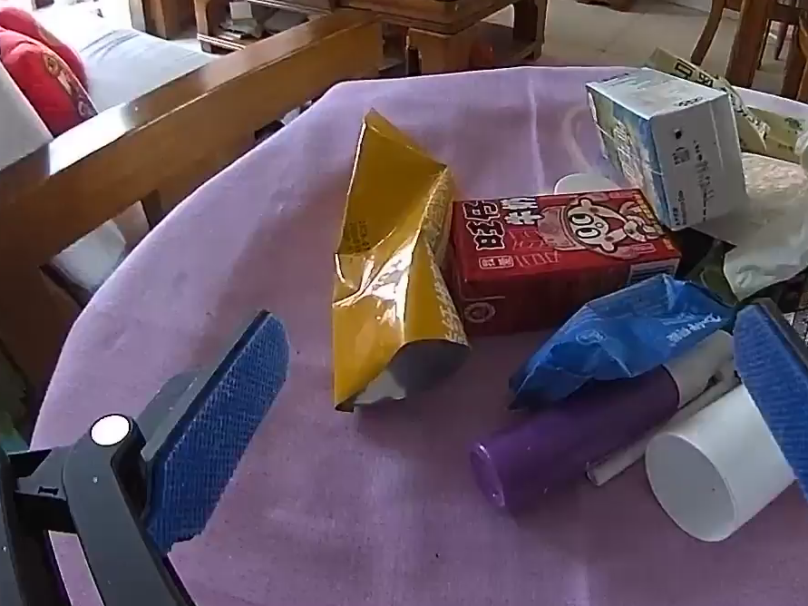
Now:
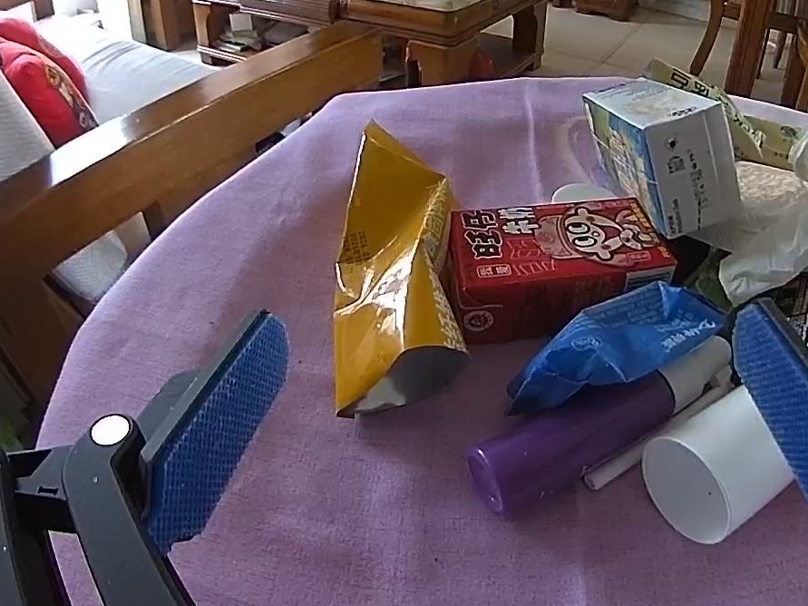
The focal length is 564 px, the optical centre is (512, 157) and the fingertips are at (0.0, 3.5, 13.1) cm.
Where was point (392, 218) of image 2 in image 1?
[393, 208]
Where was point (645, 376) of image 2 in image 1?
[649, 370]
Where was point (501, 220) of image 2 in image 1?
[504, 211]
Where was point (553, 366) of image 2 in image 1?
[557, 359]
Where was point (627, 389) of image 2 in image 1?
[631, 384]
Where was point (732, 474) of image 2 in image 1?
[736, 471]
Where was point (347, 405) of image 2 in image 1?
[346, 399]
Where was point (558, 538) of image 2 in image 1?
[560, 534]
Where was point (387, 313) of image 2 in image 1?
[387, 305]
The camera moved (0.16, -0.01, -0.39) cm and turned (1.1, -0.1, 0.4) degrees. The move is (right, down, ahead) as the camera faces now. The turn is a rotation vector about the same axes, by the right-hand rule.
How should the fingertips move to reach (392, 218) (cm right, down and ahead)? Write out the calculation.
Match in image 1: (393, 208)
Lens distortion: small
Without the rotation = (393, 208) rotated by (-1.1, 0.1, -0.4) degrees = (394, 220)
Disparity in x = 394 - 392 = 2 px, too small to triangulate
Depth ≈ 23.7 cm
Right of the camera ≈ -5.2 cm
Down from the camera ≈ 2.6 cm
Offset = (right, down, depth) - fingertips = (-5.2, 2.6, 23.7) - (0.0, 3.5, 13.1) = (-5.2, -0.9, 10.6) cm
Between the fingers? no
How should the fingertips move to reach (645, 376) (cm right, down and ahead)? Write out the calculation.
Match in image 1: (649, 370)
Lens distortion: too large to triangulate
Depth ≈ 19.4 cm
Right of the camera ≈ 4.9 cm
Down from the camera ≈ 8.1 cm
Offset = (right, down, depth) - fingertips = (4.9, 8.1, 19.4) - (0.0, 3.5, 13.1) = (4.9, 4.6, 6.3) cm
Between the fingers? no
